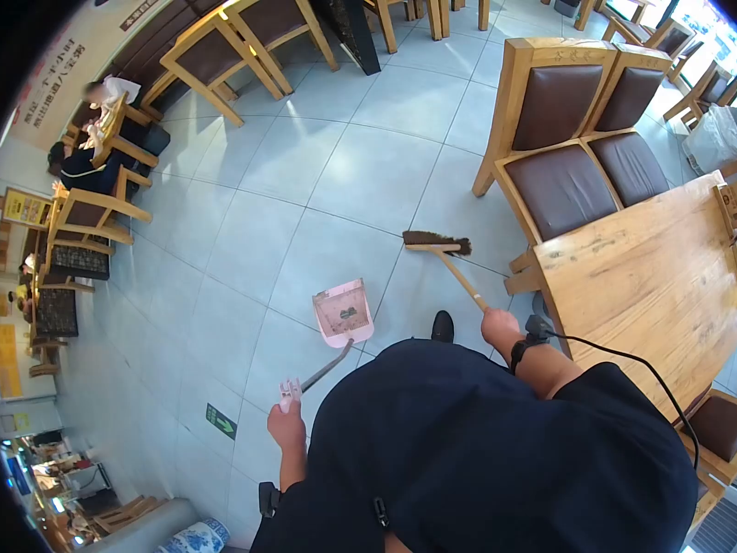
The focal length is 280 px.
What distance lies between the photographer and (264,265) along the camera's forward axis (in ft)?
5.229

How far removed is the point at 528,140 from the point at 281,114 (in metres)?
1.672

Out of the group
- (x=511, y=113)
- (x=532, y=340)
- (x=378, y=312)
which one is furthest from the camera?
(x=378, y=312)

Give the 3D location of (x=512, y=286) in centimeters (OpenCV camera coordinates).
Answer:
(68.0, 4.0, 122.4)

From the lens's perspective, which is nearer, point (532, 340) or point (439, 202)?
point (532, 340)

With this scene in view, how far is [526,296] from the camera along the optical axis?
130.2cm

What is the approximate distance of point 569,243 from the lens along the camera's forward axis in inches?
21.78

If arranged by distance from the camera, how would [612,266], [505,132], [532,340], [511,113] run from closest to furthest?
[532,340] → [612,266] → [511,113] → [505,132]

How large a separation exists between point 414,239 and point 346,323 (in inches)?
21.08

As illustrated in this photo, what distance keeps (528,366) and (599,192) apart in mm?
891

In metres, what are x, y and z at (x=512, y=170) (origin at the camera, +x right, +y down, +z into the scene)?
(0.519, -0.404, 0.898)

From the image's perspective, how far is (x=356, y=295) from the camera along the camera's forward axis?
129.9 cm

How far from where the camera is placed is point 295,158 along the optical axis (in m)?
1.656

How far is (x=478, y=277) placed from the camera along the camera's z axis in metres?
1.311

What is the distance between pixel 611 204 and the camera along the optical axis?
0.779m

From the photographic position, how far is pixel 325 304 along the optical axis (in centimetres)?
131.2

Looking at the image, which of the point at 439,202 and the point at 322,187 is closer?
the point at 439,202

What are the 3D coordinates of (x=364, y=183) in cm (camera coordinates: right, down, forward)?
(-2.9, -51.3, 151.4)

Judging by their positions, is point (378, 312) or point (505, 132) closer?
point (505, 132)

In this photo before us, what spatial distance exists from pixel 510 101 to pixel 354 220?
3.320ft

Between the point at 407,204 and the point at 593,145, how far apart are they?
0.983m

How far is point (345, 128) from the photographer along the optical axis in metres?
1.594

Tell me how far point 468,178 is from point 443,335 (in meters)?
0.841
